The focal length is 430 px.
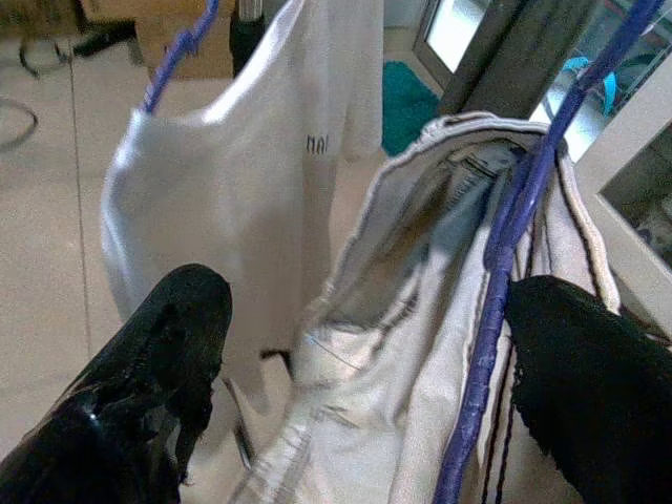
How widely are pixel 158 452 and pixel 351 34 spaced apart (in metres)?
0.362

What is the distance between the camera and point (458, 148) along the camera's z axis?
137 millimetres

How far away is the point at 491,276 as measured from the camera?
0.345 feet

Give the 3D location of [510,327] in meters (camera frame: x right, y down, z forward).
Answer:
(0.040, 0.018, 0.097)

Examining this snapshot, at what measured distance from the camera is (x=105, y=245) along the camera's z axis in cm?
24.9

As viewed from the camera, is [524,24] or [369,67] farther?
[524,24]

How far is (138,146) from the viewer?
8.92 inches

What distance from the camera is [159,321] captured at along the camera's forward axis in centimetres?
7.1

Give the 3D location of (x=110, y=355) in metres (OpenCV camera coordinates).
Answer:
(-0.035, 0.016, 0.063)

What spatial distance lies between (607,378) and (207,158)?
0.261 m

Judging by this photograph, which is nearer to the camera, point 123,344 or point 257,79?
point 123,344

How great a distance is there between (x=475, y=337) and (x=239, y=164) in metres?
0.236

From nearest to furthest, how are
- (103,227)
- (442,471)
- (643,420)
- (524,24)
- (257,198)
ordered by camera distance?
(643,420) < (442,471) < (103,227) < (257,198) < (524,24)

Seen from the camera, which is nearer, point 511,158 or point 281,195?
point 511,158

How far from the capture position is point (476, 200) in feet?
0.486

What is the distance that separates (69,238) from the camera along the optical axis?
968 millimetres

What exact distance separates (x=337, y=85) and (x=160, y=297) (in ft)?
1.093

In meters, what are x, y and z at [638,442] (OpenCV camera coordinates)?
(0.044, 0.028, 0.061)

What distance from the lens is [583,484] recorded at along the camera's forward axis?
0.231 feet

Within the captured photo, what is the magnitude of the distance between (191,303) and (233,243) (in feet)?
0.917

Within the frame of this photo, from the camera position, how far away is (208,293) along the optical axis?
8.9 centimetres

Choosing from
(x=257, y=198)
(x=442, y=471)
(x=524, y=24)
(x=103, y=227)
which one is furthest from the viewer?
(x=524, y=24)
